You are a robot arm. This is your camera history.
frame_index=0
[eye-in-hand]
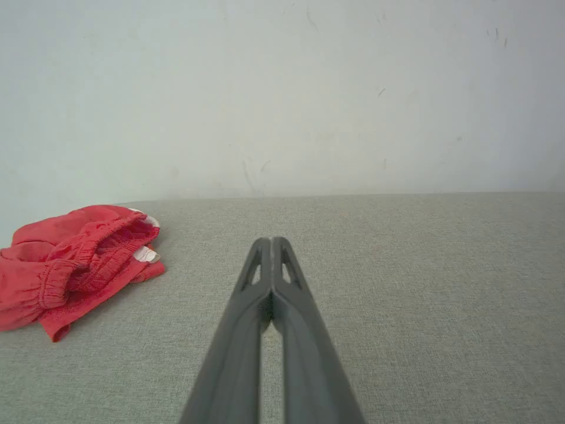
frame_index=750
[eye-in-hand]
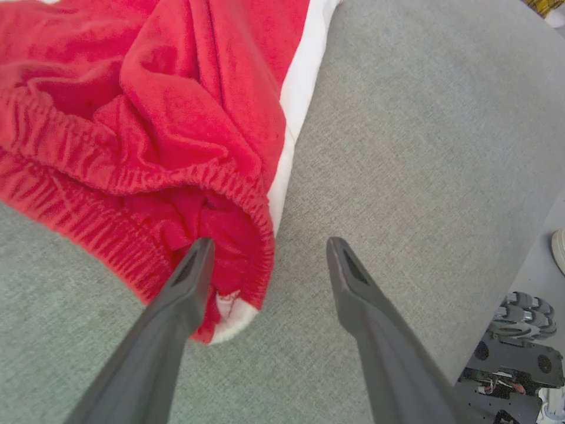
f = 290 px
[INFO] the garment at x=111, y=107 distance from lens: 132 mm.
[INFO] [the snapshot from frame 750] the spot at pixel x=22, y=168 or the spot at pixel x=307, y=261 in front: The spot at pixel x=22, y=168.
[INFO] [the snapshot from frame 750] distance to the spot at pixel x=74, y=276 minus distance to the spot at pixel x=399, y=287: -34 mm.
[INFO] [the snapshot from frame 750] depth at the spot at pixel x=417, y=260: 164 mm.
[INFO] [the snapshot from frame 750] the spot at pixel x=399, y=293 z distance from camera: 154 mm.
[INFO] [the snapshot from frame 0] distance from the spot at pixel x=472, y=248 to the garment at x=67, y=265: 397 mm.
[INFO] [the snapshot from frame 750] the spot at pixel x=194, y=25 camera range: 148 mm.
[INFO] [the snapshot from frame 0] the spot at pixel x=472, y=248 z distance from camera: 316 mm.
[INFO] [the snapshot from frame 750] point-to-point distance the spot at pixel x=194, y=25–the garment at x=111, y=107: 61 mm.
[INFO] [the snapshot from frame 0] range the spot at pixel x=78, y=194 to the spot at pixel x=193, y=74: 375 mm.
